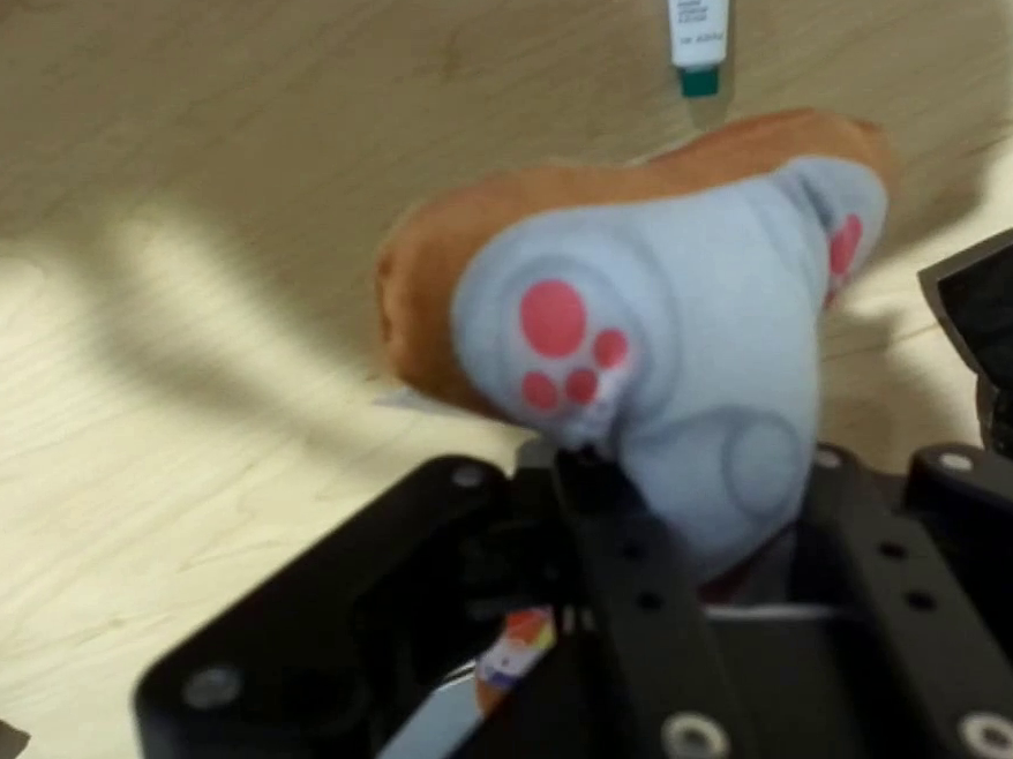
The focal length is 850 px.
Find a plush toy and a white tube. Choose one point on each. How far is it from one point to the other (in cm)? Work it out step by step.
Plush toy: pixel (605, 295), depth ≈ 11.0 cm
White tube: pixel (697, 53), depth ≈ 25.1 cm
Gap across the image ≈ 9.3 cm
Depth gap = 25.1 - 11.0 = 14.1 cm
Straight-line distance = √(gap across the image² + depth gap²) = √(9.3² + 14.1²) = 16.9 cm
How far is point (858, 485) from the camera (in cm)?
12.2
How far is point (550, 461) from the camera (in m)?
0.130
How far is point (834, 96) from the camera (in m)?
0.272
